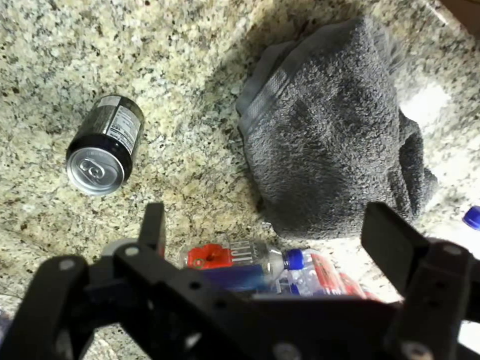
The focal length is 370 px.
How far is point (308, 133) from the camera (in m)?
0.38
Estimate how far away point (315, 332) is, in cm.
8.5
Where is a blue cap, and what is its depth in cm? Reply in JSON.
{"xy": [478, 218], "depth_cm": 49.0}
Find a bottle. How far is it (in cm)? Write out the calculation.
Position in the image: (225, 262)
Edge pixels: (189, 267), (301, 267)
Size in pixels = 301 - 189 = 112 px
Physical size: about 16.3 cm
Depth = focal length * physical size / size in pixels = 370 * 16.3 / 112 = 53.8 cm
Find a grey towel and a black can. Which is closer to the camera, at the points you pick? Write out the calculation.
Grey towel: at (325, 135), depth: about 37.2 cm
Black can: at (103, 144), depth: about 33.8 cm
Compare the depths: 33.8 < 37.2
Closer to the camera: black can
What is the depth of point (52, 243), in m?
0.47
